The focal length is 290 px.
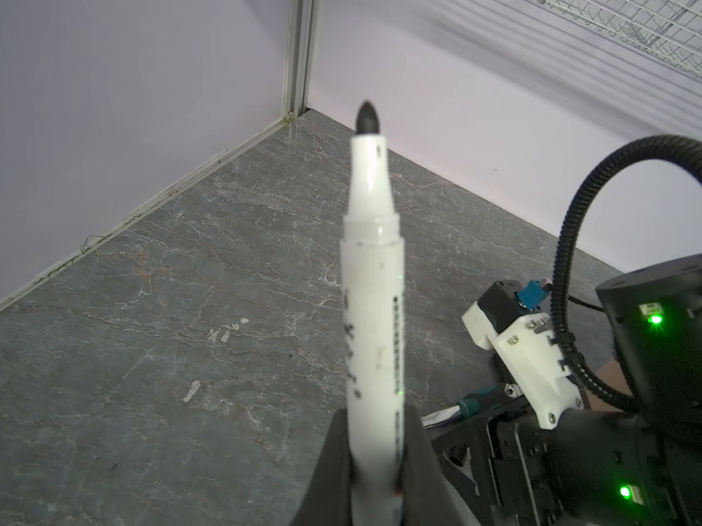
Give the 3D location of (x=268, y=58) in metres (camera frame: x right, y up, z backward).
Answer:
(-0.129, 0.304, -0.475)

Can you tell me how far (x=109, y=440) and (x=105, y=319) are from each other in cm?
9.7

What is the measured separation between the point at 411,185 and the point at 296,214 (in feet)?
0.706

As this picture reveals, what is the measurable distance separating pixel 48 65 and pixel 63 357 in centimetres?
21.4

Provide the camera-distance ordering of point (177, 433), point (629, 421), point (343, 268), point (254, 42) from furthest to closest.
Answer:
point (254, 42) > point (177, 433) > point (629, 421) > point (343, 268)

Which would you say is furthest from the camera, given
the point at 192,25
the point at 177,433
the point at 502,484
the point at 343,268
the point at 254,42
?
the point at 254,42

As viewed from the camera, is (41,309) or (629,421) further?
(41,309)

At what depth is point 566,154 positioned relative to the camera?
463mm

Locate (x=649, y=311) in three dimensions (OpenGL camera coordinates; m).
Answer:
(0.128, -0.020, -0.119)

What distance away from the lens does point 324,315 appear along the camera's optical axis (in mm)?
322

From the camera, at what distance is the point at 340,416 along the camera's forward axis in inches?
3.19

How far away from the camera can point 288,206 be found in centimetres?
40.7

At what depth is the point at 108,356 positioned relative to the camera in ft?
0.847

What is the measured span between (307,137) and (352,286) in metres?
0.504

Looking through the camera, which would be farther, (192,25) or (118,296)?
(192,25)

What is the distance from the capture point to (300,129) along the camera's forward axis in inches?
20.64

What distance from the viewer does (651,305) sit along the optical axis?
4.64 inches

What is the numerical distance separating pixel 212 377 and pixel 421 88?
502 mm

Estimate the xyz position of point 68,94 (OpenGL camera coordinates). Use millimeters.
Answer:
(-237, 133, -263)

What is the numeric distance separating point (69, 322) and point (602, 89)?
677 mm

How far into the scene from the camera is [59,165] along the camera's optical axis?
28.0cm

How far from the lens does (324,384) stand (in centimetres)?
28.0

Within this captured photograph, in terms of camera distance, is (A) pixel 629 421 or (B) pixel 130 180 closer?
(A) pixel 629 421
